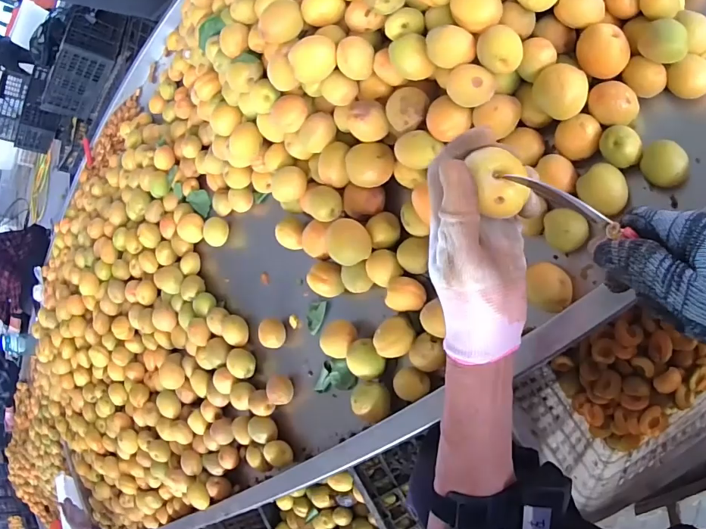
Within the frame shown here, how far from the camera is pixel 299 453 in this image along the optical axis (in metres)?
0.62

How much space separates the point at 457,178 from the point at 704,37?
0.28 meters

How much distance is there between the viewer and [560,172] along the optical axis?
14.40 inches

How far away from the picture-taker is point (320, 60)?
44.8 centimetres

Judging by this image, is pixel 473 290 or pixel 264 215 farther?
pixel 264 215

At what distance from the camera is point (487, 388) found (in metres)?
0.29

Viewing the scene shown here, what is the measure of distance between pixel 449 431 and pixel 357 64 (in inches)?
14.12

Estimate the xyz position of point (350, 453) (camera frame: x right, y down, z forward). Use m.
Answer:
(-0.012, 0.209, 0.491)

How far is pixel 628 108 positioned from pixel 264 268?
0.52m

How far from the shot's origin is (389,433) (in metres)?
0.46

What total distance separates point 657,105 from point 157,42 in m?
1.12

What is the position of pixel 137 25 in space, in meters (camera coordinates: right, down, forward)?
(-1.085, -1.037, 1.801)

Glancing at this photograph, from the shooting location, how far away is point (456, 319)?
10.94 inches

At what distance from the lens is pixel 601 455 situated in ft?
2.12

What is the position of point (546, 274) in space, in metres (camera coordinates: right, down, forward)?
(0.164, 0.010, 0.373)

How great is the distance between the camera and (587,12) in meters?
0.33

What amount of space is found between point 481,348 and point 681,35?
304mm

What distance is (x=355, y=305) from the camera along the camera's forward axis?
588mm

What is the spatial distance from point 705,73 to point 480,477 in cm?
38.4
